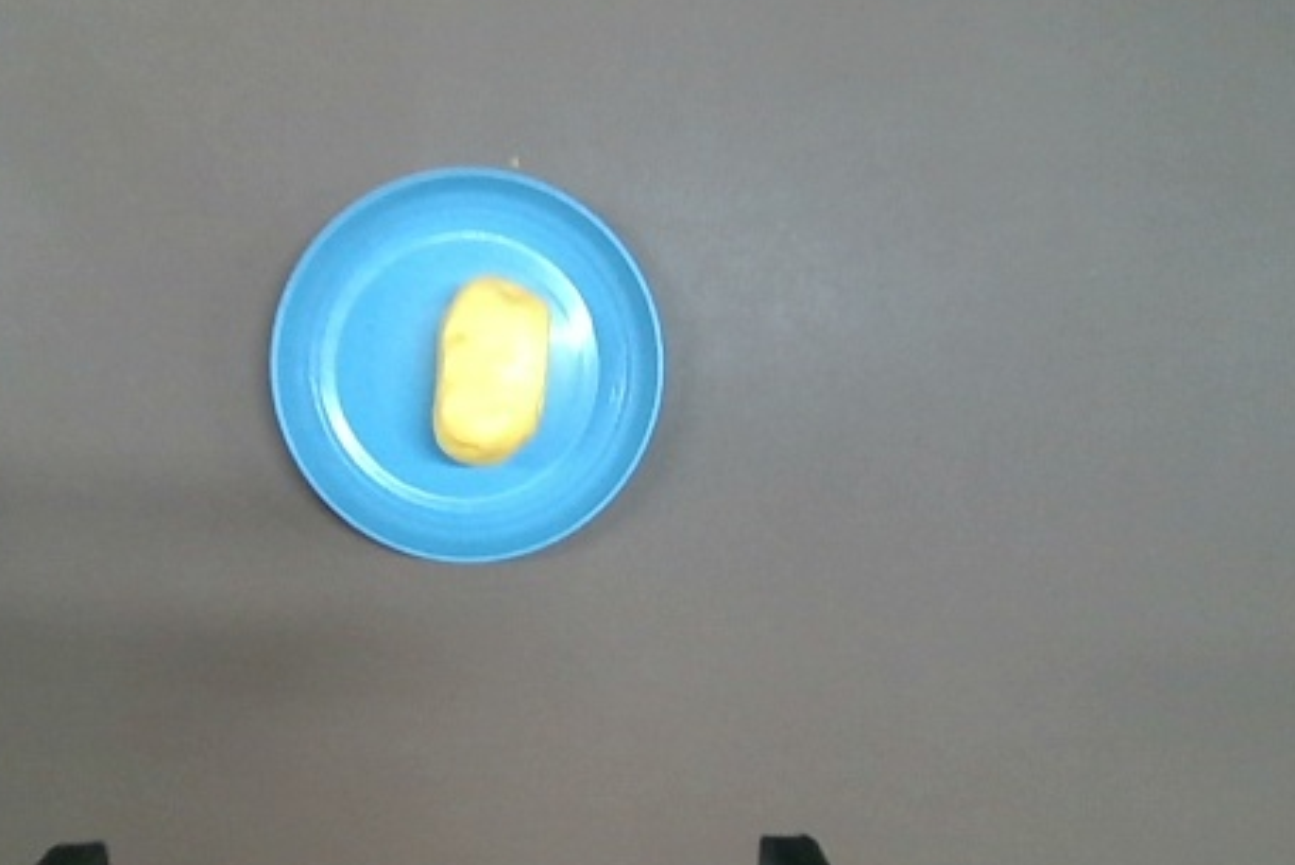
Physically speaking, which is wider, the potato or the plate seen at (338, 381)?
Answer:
plate
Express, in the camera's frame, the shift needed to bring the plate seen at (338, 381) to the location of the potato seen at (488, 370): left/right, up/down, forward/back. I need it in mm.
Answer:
78 to the right, 2 up and 42 back
